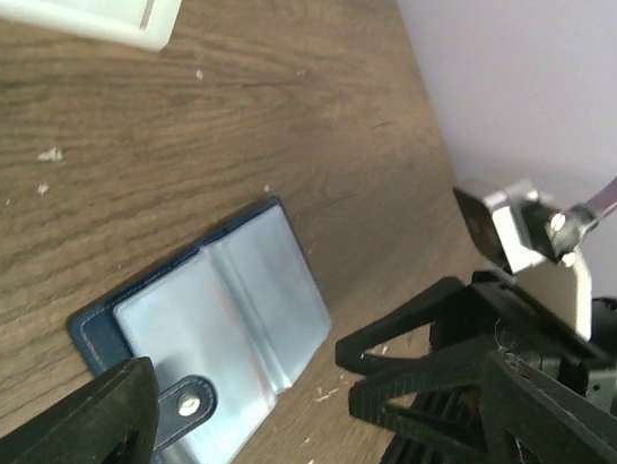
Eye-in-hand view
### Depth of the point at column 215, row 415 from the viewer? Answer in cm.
21.8 centimeters

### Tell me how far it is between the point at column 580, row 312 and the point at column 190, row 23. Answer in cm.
27.6 centimeters

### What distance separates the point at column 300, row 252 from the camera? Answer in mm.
299 millimeters

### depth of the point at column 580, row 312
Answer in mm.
189 millimeters

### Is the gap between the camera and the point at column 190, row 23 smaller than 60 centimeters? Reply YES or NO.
YES

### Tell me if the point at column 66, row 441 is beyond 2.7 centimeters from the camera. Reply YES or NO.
YES

